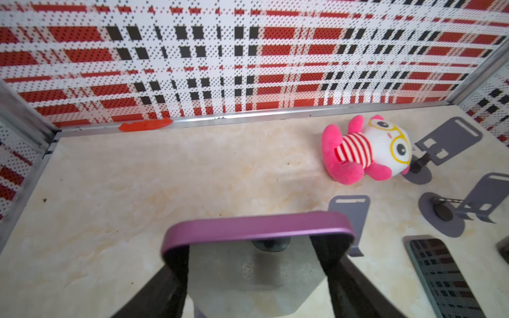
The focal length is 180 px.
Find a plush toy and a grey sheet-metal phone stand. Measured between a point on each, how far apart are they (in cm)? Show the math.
Plush toy: at (373, 150), depth ~ 35.2 cm
Grey sheet-metal phone stand: at (456, 135), depth ~ 34.7 cm
Gap in the image plane ~ 16.1 cm
Depth gap = 35.2 - 34.7 = 0.5 cm
Total distance = sqrt(gap in the image plane**2 + depth gap**2) = sqrt(16.1**2 + 0.5**2) = 16.1 cm
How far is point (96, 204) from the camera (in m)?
0.31
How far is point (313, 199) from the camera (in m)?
0.35
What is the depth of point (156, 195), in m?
0.33
